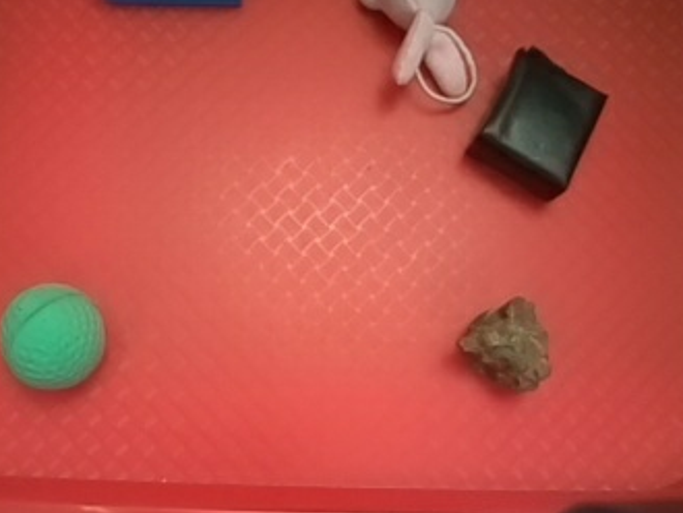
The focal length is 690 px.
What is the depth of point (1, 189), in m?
0.294
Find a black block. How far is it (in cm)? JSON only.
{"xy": [539, 121], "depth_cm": 27.4}
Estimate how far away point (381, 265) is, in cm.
29.2
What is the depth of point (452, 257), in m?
0.293
